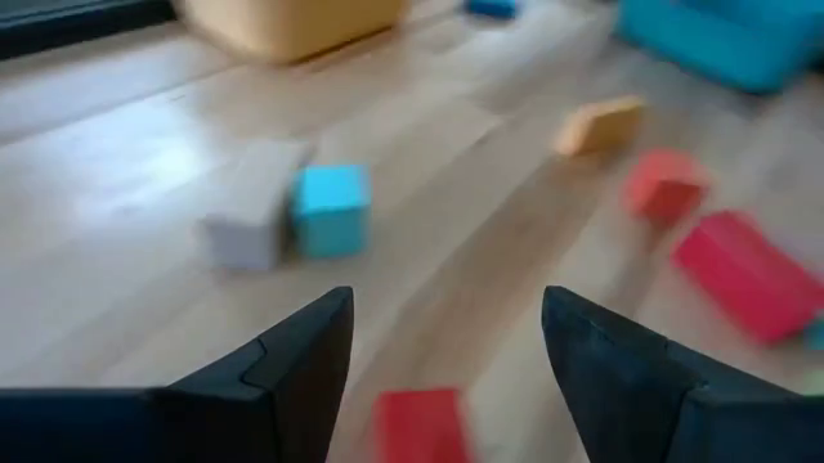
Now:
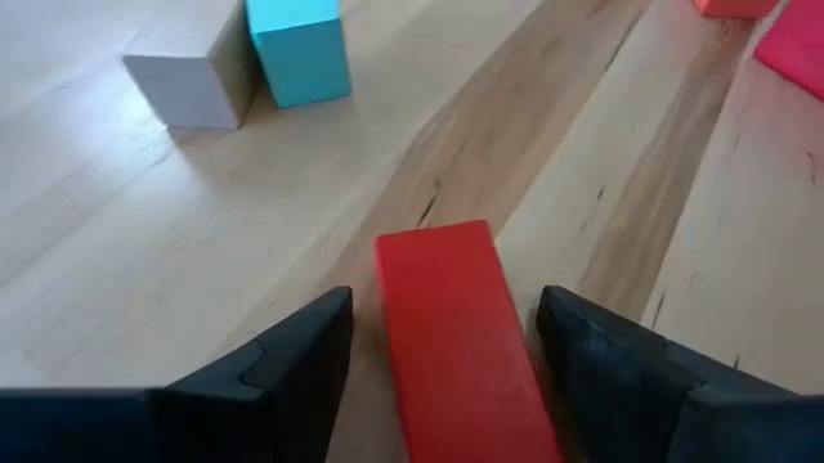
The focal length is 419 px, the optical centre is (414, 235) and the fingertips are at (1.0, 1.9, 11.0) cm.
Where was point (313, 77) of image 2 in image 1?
[336, 239]
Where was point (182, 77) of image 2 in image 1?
[241, 236]
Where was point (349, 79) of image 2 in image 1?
[364, 240]
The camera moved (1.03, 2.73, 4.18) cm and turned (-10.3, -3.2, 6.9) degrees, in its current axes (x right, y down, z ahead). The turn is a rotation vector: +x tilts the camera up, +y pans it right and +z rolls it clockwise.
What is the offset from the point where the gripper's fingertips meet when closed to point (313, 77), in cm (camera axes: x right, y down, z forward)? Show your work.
Same point in image 1: (336, 239)
Lens distortion: small
Without the rotation = (336, 239) rotated by (10.3, 3.2, -6.9) degrees = (356, 171)
Parallax in y = 171 − 77 = 94 px
Pixels from centre = 171 − 235 = -64 px
Depth = (focal length × move down − pixels from centre × move ahead) ÷ parallax = (419 × 2.73 − (-64) × 4.18) ÷ 94 = (1143.87 − (-267.52)) ÷ 94 = 1411.39 ÷ 94 = 15.0 cm
Right of the camera = (x − centre x) × depth ÷ focal length = (313 − 414) × 15.0 ÷ 419 = -3.6 cm
Down from the camera = (y − centre y) × depth ÷ focal length = (77 − 235) × 15.0 ÷ 419 = -5.7 cm
From the fingertips = (right, down, depth) − fingertips = (-3.6, -5.7, 15.0) − (1.0, 1.9, 11.0) = (-4.6, -7.6, 4.0) cm
If I closed now, would that point be between the fingertips? no
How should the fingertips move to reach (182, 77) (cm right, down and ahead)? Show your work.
Same point in image 1: (241, 236)
Lens distortion: small
Without the rotation = (241, 236) rotated by (10.3, 3.2, -6.9) degrees = (263, 180)
Parallax in y = 180 − 77 = 103 px
Pixels from centre = 180 − 235 = -55 px
Depth = (focal length × move down − pixels from centre × move ahead) ÷ parallax = (419 × 2.73 − (-55) × 4.18) ÷ 103 = (1143.87 − (-229.9)) ÷ 103 = 1373.77 ÷ 103 = 13.3 cm
Right of the camera ≈ -7.5 cm
Down from the camera ≈ -5.1 cm
From the fingertips = (right, down, depth) − fingertips = (-7.5, -5.1, 13.3) − (1.0, 1.9, 11.0) = (-8.5, -7.0, 2.3) cm
If I closed now, would that point be between the fingertips? no
